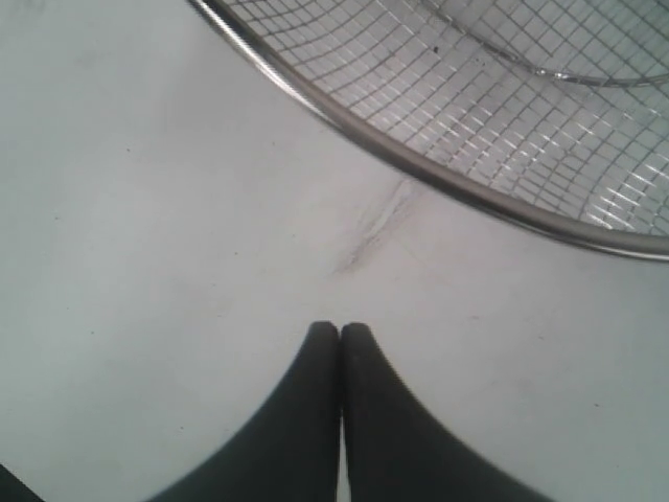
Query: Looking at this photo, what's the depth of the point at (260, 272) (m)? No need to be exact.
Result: The point at (260, 272) appears at a camera distance of 0.22 m.
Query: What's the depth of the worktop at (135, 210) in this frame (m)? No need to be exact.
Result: The distance between the lens and the worktop at (135, 210) is 0.23 m.
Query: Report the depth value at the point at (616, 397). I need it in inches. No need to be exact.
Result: Relative to the camera, the point at (616, 397) sits at a depth of 7 in.
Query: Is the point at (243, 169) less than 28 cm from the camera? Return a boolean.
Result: True
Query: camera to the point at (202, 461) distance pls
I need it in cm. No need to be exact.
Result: The depth of the point at (202, 461) is 24 cm.
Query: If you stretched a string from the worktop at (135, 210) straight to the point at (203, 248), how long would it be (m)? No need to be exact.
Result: Measured in 3D, the distance from the worktop at (135, 210) to the point at (203, 248) is 0.04 m.
